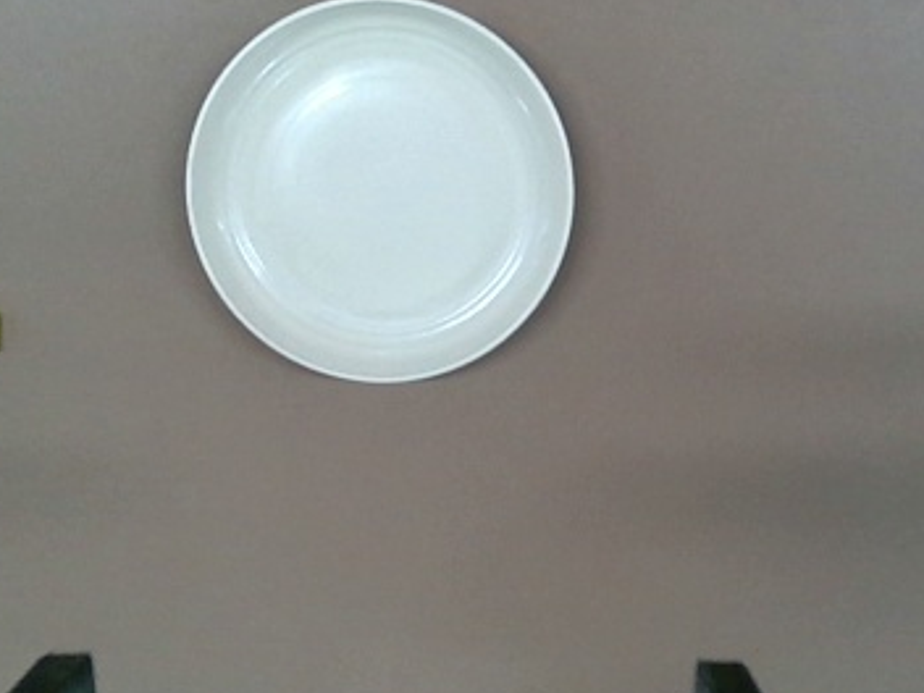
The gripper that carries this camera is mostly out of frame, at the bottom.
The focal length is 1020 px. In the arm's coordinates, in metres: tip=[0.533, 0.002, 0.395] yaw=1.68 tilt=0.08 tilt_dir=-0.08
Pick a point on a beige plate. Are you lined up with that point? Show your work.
Beige plate: at (384, 190)
Going straight down, the gripper lands at: (454, 286)
Offset right in the picture ≈ -0.037 m
Offset up in the picture ≈ 0.052 m
Picture right, in the arm's axes = (cos(yaw), sin(yaw)) = (cos(1.68), sin(1.68)) = (-0.109, 0.994)
Picture up, in the arm's axes = (-sin(yaw), cos(yaw)) = (-0.994, -0.109)
Move = offset right · picture right + offset up · picture up = -0.037 · (-0.109, 0.994) + 0.052 · (-0.994, -0.109) = (-0.048, -0.042) m
New position = tip + move = (0.533, 0.002) + (-0.048, -0.042) = (0.485, -0.040) m
Length of the move = √((-0.048)² + (-0.042)²) = 0.064 m
Lined up (within 0.02 m)? 0.064 ≥ 0.02, so no
